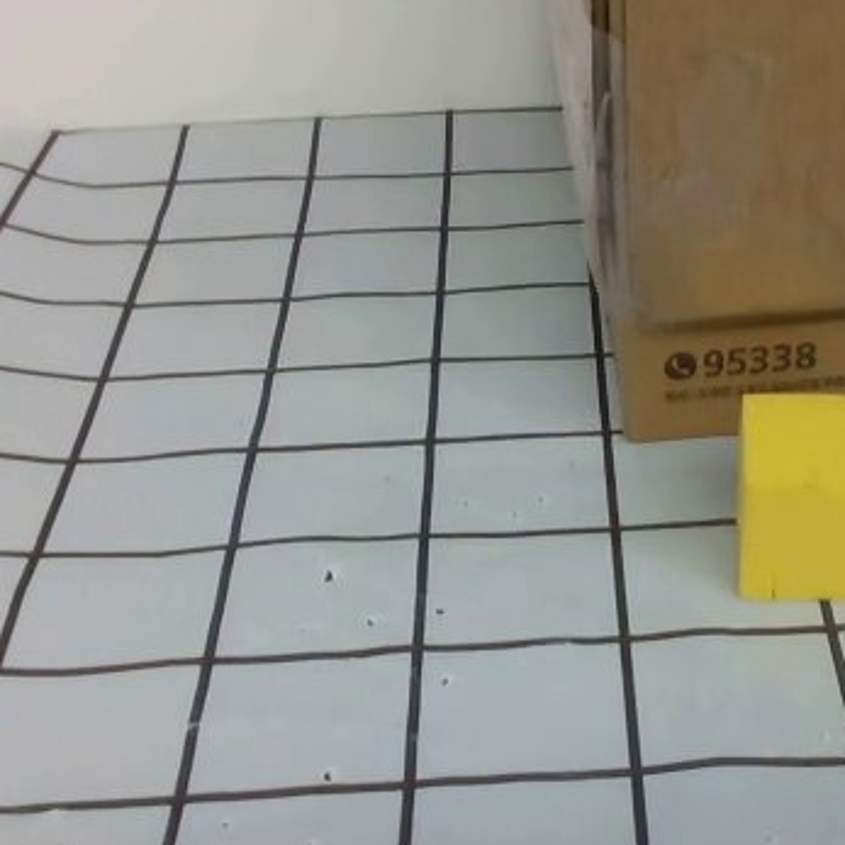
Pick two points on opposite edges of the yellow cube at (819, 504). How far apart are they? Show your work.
Real span ≈ 4.9 cm
Endpoints: (819, 395), (819, 597)
Span in pixels = 597 − 395 = 202 px
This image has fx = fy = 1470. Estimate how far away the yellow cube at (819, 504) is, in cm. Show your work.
Depth = focal length × real span / span in pixels = 1470 × 4.9 / 202 = 35.7 cm
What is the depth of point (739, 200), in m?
0.350
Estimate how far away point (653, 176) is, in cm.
34.3
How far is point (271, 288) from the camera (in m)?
0.479
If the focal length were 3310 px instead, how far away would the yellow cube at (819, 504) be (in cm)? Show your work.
Depth = focal length × real span / span in pixels = 3310 × 4.9 / 202 = 80.3 cm
